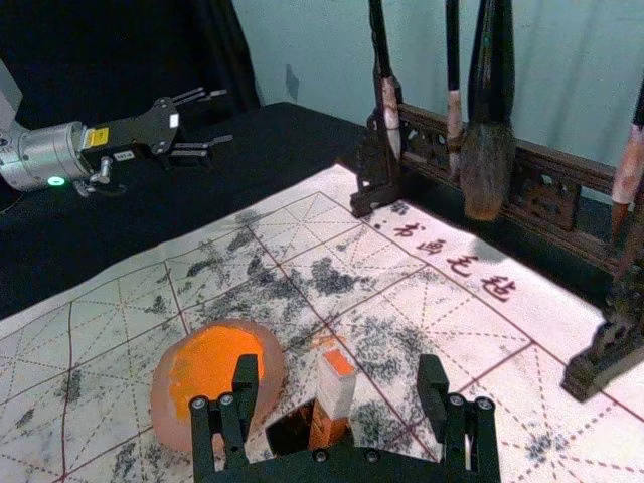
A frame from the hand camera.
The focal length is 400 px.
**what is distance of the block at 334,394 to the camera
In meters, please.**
0.179

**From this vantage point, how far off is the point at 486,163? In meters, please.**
0.241

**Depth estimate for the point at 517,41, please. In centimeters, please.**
35.3

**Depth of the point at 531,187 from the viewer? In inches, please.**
9.9

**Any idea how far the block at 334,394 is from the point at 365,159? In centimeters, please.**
26.3

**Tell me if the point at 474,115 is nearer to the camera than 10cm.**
No.

